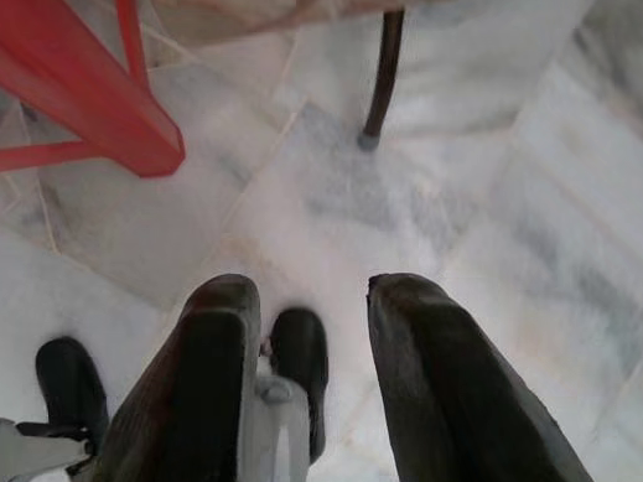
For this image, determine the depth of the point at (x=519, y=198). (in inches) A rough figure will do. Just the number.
26
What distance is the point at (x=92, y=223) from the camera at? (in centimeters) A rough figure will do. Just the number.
64
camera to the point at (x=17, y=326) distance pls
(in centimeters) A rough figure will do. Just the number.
63
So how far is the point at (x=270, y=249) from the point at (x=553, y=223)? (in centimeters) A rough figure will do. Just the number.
37
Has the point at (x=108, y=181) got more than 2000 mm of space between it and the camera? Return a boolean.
False
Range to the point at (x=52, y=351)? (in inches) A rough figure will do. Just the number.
24
